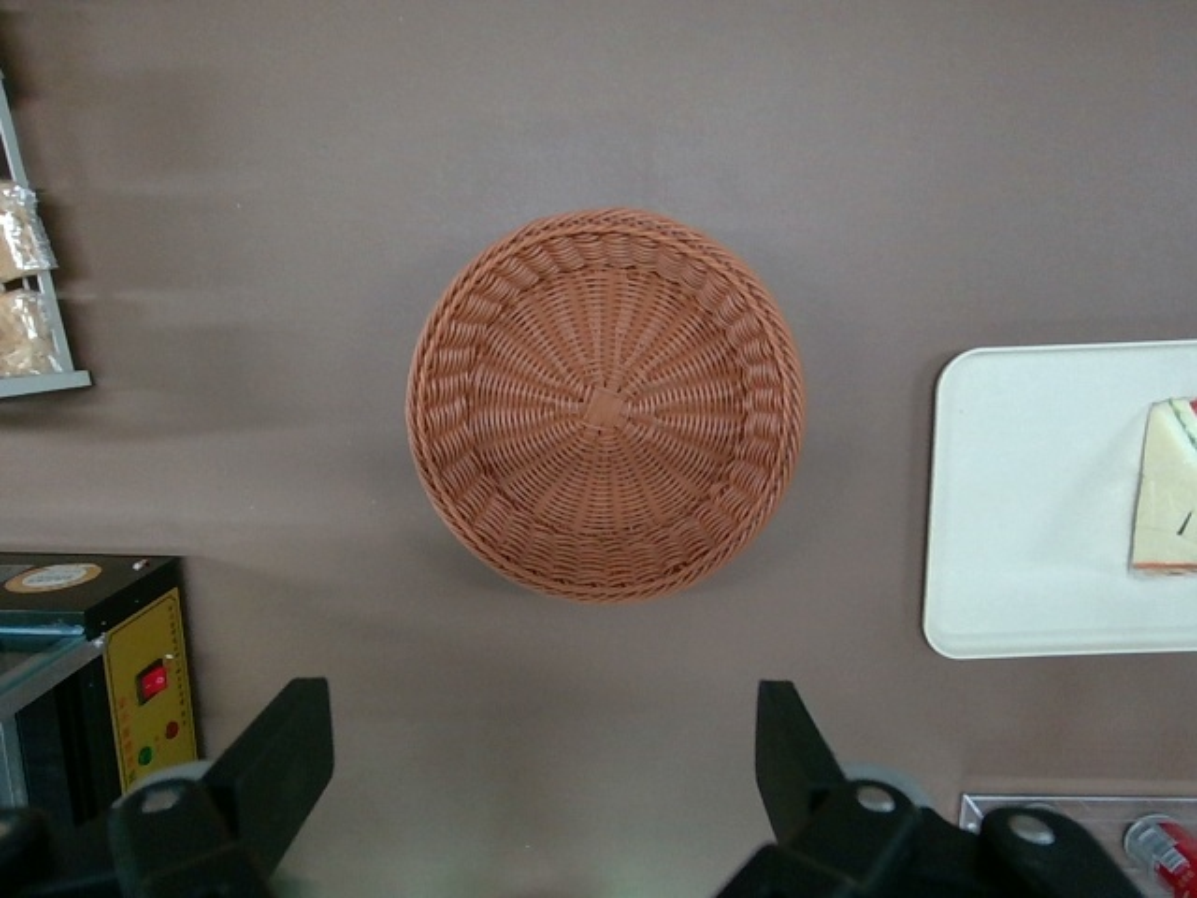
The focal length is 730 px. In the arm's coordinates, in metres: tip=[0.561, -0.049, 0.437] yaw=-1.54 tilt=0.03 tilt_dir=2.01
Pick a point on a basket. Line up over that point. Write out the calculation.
Basket: at (605, 405)
Going straight down, the gripper lands at: (599, 430)
Offset right in the image ≈ 0.005 m
Offset up in the image ≈ 0.020 m
Image right, in the arm's axes = (cos(yaw), sin(yaw)) = (cos(-1.54), sin(-1.54)) = (0.031, -1.000)
Image up, in the arm's axes = (-sin(yaw), cos(yaw)) = (1.000, 0.031)
Move = offset right × image right + offset up × image up = 0.005 × (0.031, -1.000) + 0.020 × (1.000, 0.031) = (0.020, -0.004) m
New position = tip + move = (0.561, -0.049) + (0.020, -0.004) = (0.581, -0.053) m
Length of the move = √(0.020² + (-0.004)²) = 0.02040 m
Lined up before the move (within 0.02 m)? 0.02040 ≥ 0.02, so no
